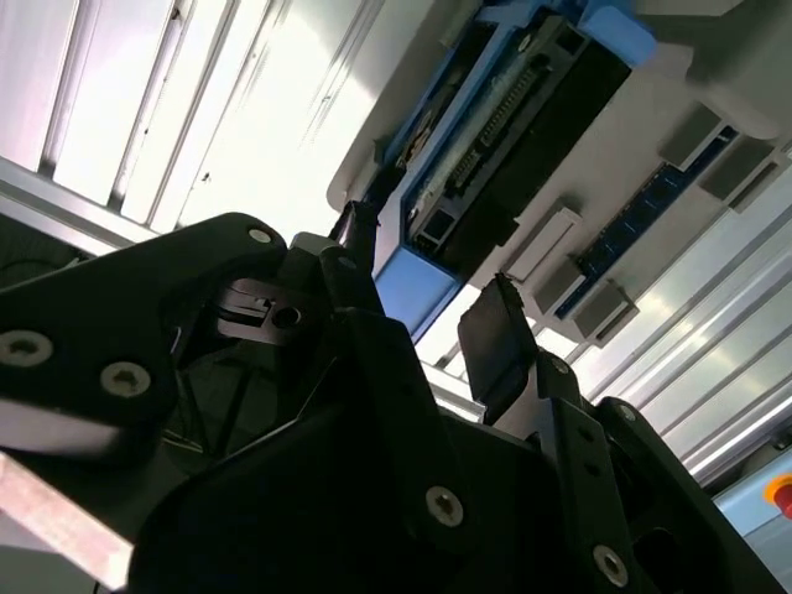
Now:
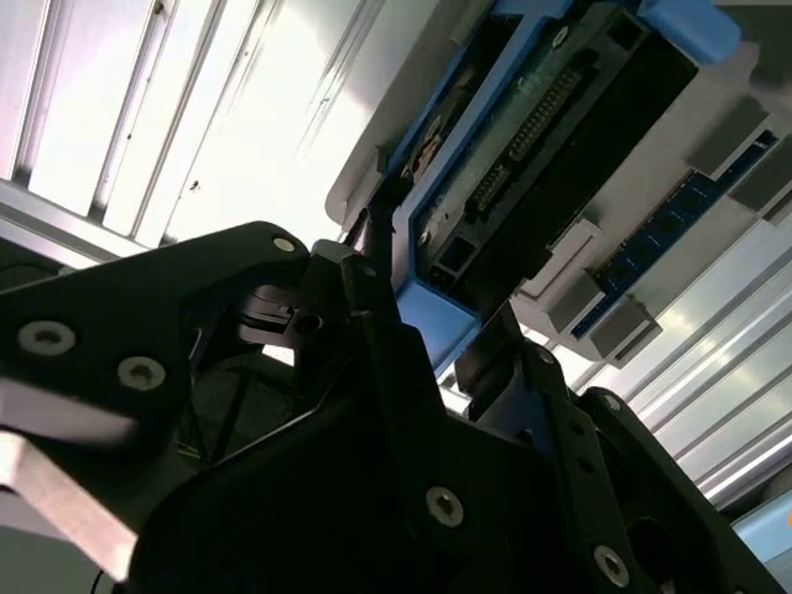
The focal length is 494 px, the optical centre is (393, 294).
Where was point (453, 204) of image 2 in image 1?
[436, 184]
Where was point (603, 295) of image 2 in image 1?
[583, 278]
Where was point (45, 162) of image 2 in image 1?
[68, 155]
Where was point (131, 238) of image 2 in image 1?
[147, 226]
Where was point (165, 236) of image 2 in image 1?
[178, 225]
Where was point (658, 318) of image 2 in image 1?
[638, 301]
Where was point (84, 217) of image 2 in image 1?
[104, 206]
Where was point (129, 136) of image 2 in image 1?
[146, 131]
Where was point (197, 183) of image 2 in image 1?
[208, 175]
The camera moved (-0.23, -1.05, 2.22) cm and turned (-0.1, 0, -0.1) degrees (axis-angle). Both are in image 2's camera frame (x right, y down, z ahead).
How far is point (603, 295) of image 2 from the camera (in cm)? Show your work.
In image 1: (583, 278)
Lens distortion: small
With the camera's turn undone = (583, 278) rotated by (0.1, 0, 0.1) degrees = (583, 277)
Disparity in x = 583 − 603 = -20 px
Pixels from centre = 583 − 393 = 190 px
Depth = (focal length × move right − pixels from centre × move ahead) / disparity = (494 × (-0.23) − 190 × 2.22) / (-20) = (-113.62 − 421.8) / (-20) = -535.42 / (-20) = 26.8 cm
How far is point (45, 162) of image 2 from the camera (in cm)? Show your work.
In image 1: (68, 155)
Lens distortion: small
With the camera's turn undone = (68, 155) rotated by (0.1, 0, 0.1) degrees = (68, 154)
Disparity in x = 68 − 45 = 23 px
Pixels from centre = 68 − 393 = -325 px
Depth = (focal length × move right − pixels from centre × move ahead) / disparity = (494 × (-0.23) − (-325) × 2.22) / 23 = (-113.62 − (-721.5)) / 23 = 607.88 / 23 = 26.4 cm
